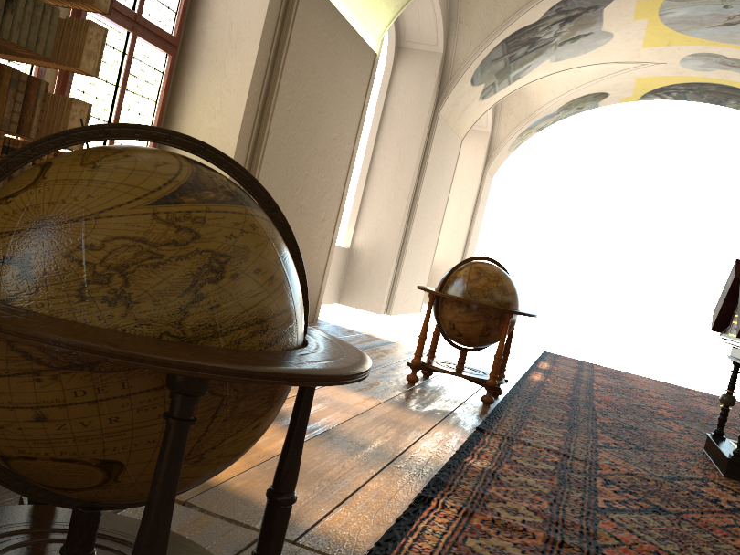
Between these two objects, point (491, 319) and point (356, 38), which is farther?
point (356, 38)

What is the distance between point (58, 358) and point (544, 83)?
21.8 meters

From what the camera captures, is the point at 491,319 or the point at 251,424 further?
the point at 491,319

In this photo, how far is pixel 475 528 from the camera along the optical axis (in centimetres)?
405

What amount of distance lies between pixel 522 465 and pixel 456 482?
3.48 ft

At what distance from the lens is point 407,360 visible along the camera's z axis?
10.1 metres

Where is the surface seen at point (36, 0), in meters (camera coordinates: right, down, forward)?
(-1.64, -1.36, 3.93)

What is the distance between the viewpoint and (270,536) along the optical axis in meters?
2.34

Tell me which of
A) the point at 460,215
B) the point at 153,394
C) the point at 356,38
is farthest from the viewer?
the point at 460,215

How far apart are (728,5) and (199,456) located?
17.2 metres

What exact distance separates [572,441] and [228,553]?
15.3ft

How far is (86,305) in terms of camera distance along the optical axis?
163cm

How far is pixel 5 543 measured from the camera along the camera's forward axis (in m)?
2.19

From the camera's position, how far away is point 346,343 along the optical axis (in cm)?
231

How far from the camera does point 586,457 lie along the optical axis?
6.53m

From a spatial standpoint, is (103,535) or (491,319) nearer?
(103,535)

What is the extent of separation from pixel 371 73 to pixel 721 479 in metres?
7.23

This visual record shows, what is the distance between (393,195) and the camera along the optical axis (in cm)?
1604

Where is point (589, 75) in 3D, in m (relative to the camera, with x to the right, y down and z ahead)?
(5.71, -5.26, 21.45)

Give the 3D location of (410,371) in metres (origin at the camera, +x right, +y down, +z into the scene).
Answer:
(0.46, 1.07, 9.17)

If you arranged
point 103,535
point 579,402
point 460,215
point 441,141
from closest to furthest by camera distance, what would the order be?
point 103,535 < point 579,402 < point 441,141 < point 460,215

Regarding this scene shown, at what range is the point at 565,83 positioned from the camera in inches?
863

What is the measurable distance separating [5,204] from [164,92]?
6.94 m
